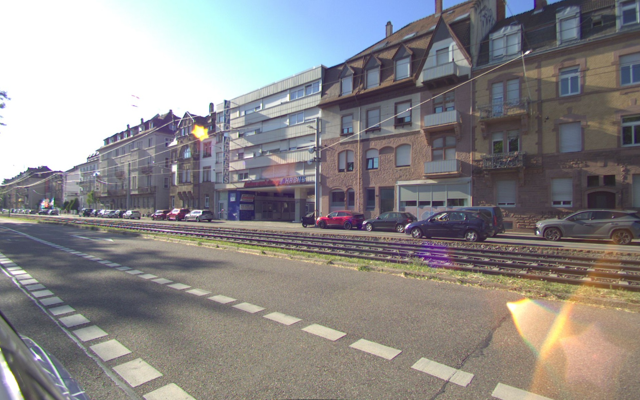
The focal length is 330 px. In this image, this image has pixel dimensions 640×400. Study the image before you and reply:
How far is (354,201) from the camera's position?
102ft

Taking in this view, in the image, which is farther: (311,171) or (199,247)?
(311,171)

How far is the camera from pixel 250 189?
41190 millimetres

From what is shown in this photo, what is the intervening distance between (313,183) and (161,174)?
39029mm

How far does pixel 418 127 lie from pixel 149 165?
173ft

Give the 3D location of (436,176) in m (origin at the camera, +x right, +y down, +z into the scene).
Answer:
(9.25, -1.64, 25.27)

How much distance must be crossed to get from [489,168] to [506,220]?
954 centimetres

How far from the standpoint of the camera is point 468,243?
13467 millimetres

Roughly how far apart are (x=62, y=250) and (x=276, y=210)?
3823 centimetres

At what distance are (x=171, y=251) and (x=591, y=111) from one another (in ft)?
79.2

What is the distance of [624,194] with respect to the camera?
61.9ft

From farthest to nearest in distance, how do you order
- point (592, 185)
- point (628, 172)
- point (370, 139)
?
point (370, 139) > point (592, 185) > point (628, 172)

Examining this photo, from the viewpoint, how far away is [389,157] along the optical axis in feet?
94.7

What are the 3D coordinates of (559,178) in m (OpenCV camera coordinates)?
(15.46, -1.26, 21.07)

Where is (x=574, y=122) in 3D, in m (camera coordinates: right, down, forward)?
(16.11, -4.64, 20.64)

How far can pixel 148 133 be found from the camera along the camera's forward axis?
200ft

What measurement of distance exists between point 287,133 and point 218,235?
19.1 meters

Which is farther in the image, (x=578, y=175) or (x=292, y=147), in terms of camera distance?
(x=292, y=147)

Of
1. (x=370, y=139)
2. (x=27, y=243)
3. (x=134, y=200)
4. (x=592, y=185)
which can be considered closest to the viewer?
(x=27, y=243)

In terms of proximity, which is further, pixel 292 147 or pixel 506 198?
pixel 292 147

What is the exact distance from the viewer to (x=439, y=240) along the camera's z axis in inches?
640

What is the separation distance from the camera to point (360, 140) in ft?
101

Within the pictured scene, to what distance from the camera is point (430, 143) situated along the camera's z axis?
86.9ft
